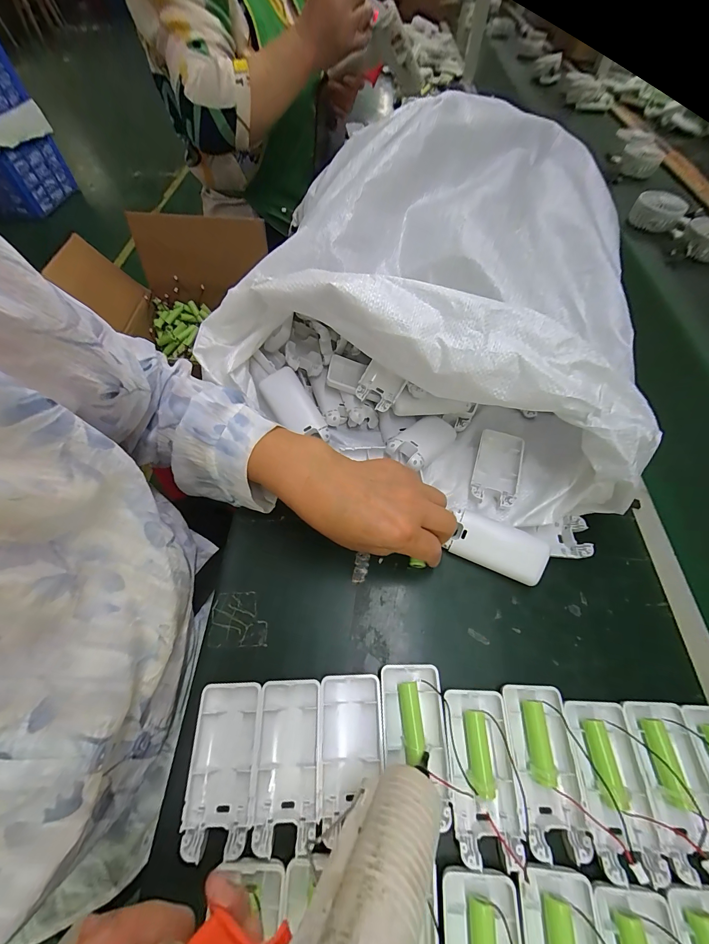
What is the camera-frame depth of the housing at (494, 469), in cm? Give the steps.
Edge pixels: (497, 431), (480, 504)
Actual size across the view ≈ 8.0 cm
Size in pixels = √((497 - 480)² + (504 - 431)²) = 75 px
Focal length ≈ 340 px
Depth = focal length · actual size / size in pixels = 340 · 8.0 / 75 = 36.3 cm
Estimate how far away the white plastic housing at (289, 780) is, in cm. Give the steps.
Edge pixels: (273, 682), (269, 857)
Actual size across the view ≈ 12.7 cm
Size in pixels = √((273 - 269)² + (857 - 682)²) = 175 px
Depth = focal length · actual size / size in pixels = 340 · 12.7 / 175 = 24.7 cm
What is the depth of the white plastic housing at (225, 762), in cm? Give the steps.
Edge pixels: (219, 683), (197, 864)
Actual size across the view ≈ 13.1 cm
Size in pixels = √((219 - 197)² + (864 - 683)²) = 182 px
Depth = focal length · actual size / size in pixels = 340 · 13.1 / 182 = 24.5 cm
